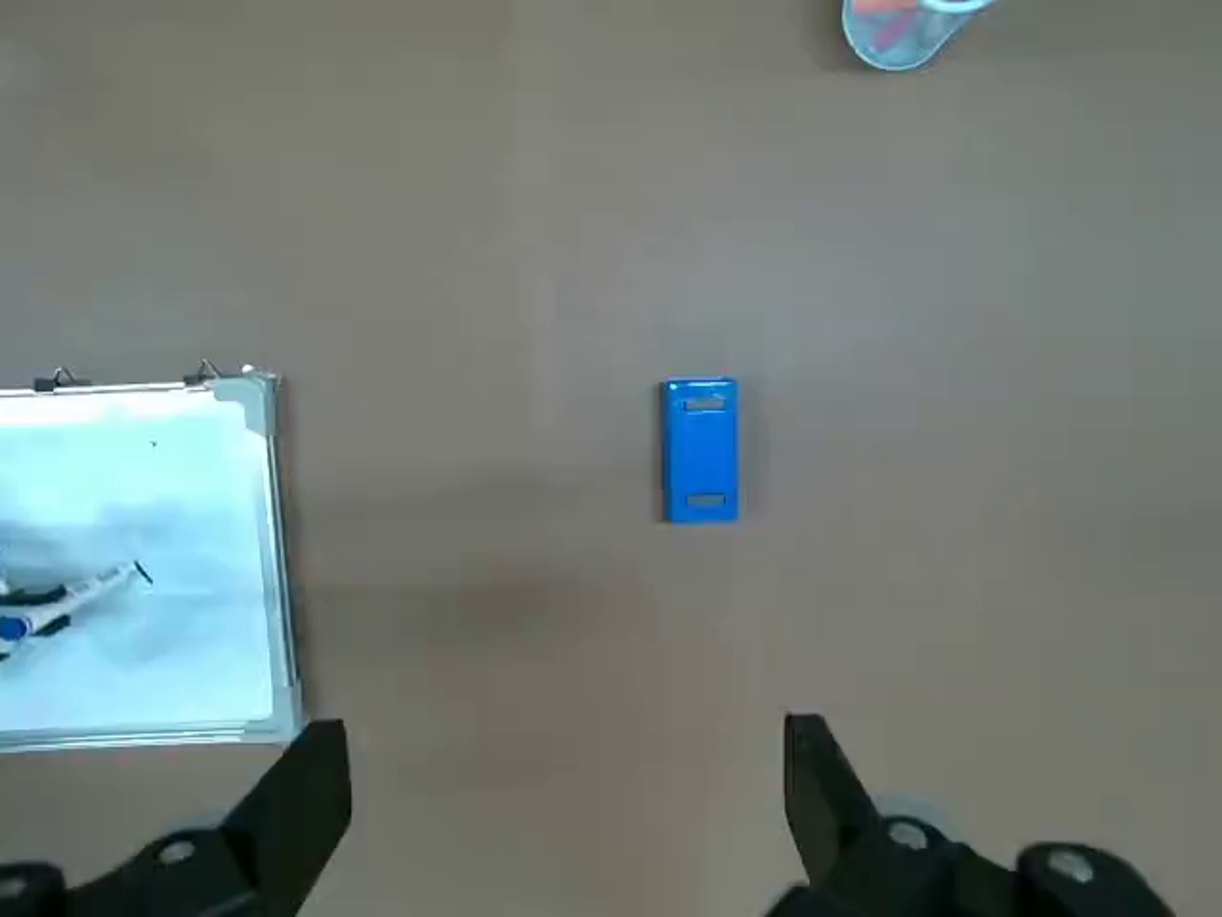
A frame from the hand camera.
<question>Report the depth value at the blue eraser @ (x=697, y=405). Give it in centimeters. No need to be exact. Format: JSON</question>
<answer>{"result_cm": 55}</answer>
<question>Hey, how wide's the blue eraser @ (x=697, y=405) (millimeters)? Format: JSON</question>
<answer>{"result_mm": 54}</answer>
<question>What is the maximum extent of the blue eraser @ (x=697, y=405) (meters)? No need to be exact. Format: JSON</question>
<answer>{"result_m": 0.11}</answer>
